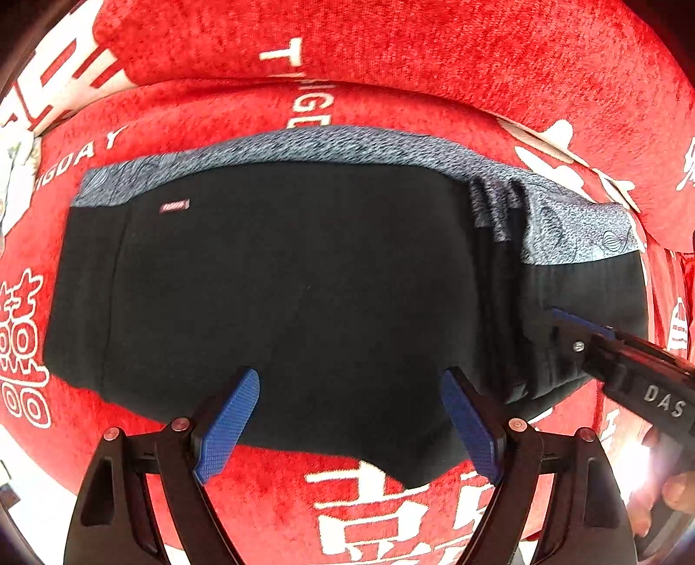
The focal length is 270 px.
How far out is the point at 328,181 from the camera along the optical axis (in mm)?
170

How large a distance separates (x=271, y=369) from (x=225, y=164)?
149 mm

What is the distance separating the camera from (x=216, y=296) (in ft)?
0.522

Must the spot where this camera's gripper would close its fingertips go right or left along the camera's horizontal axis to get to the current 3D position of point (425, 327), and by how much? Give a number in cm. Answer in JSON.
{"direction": "right", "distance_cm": 4.8}

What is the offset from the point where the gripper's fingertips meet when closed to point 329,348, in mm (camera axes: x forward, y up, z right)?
(26, 3, -11)

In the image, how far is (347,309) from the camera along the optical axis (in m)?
0.160

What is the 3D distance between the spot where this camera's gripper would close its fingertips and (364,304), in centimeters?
4.3

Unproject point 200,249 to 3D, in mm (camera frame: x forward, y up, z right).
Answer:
(162, 31, -100)

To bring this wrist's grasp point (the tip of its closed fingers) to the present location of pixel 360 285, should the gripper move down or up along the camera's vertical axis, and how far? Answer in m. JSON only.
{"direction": "up", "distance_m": 0.040}

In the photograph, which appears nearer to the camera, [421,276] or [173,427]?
[173,427]

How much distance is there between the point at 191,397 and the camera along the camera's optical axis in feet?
0.480

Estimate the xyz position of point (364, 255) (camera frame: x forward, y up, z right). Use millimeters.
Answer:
(166, 24, 10)

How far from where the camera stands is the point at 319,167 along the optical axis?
171mm

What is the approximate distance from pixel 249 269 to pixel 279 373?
0.067 metres

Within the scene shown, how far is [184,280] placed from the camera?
159 mm

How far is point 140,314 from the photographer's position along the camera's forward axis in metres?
0.155

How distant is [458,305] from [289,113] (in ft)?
0.732

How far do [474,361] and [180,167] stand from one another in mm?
260

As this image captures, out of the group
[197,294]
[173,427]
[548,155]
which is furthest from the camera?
[548,155]

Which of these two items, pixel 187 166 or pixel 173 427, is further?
pixel 187 166

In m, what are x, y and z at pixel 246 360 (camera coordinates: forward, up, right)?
(0.154, -0.040, -0.062)

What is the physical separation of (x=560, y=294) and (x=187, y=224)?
276mm

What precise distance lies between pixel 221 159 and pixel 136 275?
110mm

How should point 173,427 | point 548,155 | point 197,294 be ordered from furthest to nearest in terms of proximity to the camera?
point 548,155, point 197,294, point 173,427

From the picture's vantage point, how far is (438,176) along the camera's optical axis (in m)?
0.173

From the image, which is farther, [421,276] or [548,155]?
[548,155]

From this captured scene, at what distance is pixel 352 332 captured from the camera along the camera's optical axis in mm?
158
